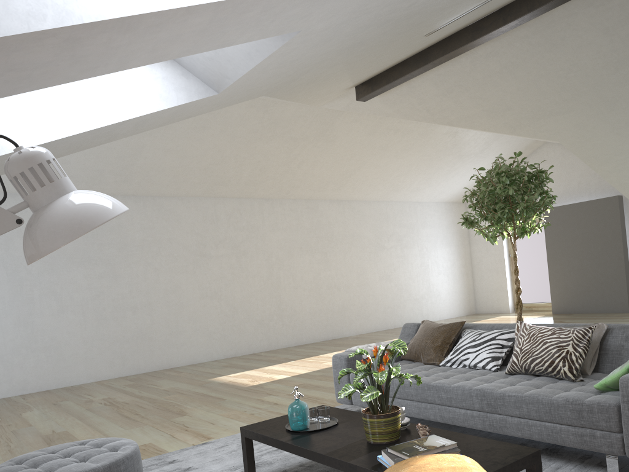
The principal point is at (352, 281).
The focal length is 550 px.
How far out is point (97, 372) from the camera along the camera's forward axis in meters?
8.06

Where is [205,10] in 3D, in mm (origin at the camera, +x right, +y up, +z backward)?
(-543, 1000, -2017)

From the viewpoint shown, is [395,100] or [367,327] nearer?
[395,100]

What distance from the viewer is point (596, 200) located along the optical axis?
1067 cm

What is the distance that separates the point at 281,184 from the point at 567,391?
296 inches

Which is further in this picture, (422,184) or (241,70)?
(422,184)

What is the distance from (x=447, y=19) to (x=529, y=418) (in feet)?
11.4

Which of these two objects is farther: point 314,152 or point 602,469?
point 314,152

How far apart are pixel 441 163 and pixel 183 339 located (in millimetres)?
6049

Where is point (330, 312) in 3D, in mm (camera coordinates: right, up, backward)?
(-436, -617, -10771)

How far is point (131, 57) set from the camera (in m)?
2.20

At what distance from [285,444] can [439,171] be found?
368 inches

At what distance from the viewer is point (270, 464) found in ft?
11.3

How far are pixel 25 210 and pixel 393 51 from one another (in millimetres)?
5615

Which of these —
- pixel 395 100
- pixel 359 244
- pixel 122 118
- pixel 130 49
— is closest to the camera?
pixel 130 49

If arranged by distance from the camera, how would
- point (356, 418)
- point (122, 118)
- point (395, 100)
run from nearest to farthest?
1. point (356, 418)
2. point (122, 118)
3. point (395, 100)

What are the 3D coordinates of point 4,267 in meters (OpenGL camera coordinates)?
(-4.72, 0.18, -7.41)

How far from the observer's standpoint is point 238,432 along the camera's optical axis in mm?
4339

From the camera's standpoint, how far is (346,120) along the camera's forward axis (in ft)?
27.9

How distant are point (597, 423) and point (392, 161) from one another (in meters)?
8.15

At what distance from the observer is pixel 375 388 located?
257 cm

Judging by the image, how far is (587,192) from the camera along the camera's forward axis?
1112cm

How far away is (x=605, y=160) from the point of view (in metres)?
7.83
